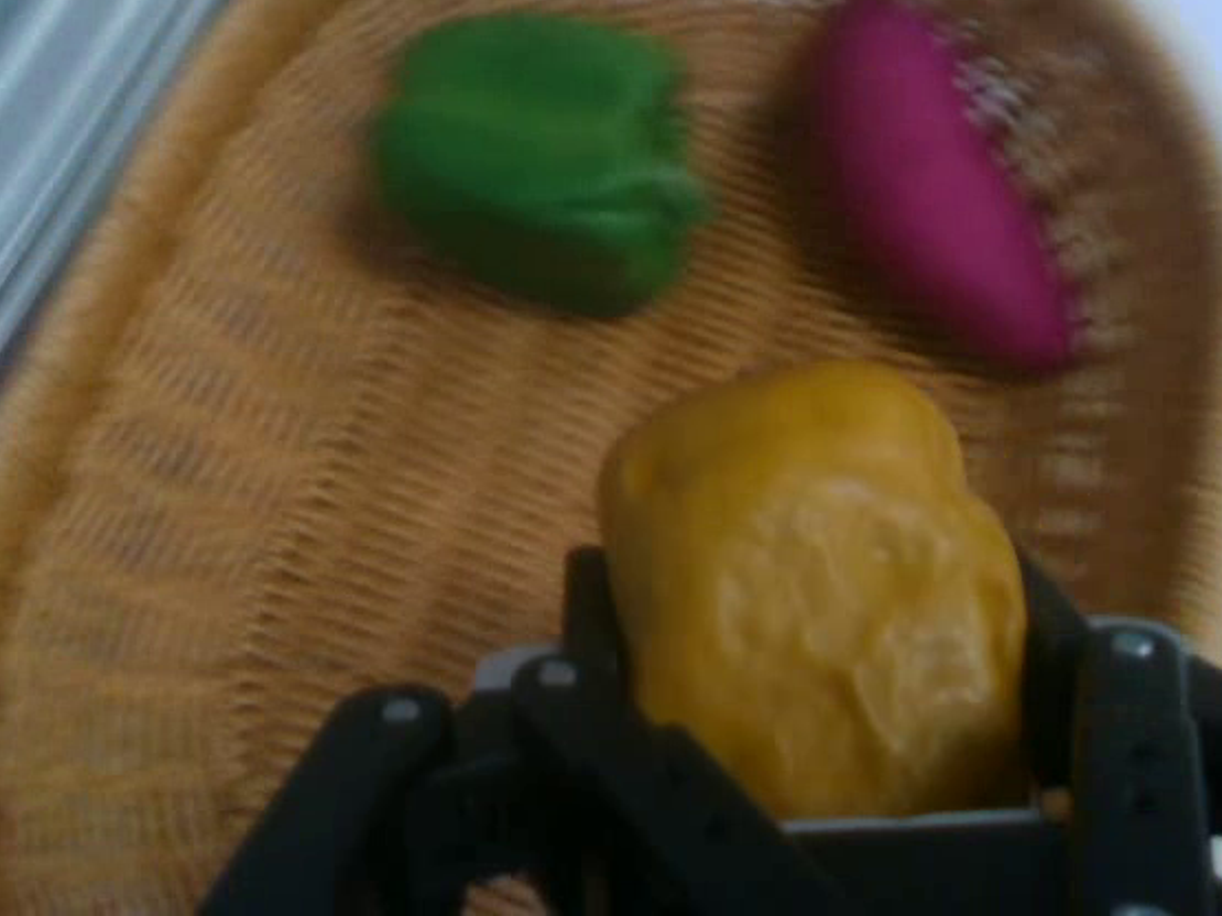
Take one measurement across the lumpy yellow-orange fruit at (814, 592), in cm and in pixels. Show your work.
True size ≈ 4.5 cm
Opposite edges: (619, 612), (1020, 573)
Size in pixels = sqrt((1020 - 619)^2 + (612 - 573)^2) = 403 px
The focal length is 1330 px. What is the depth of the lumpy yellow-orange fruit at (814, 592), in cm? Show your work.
Distance = focal length * true size / size in pixels = 1330 * 4.5 / 403 = 14.9 cm
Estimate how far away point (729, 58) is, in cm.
37.2
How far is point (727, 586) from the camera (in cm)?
14.6
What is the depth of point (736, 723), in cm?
14.0
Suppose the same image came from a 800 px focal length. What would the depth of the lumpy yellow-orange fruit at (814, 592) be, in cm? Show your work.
Distance = focal length * true size / size in pixels = 800 * 4.5 / 403 = 8.9 cm
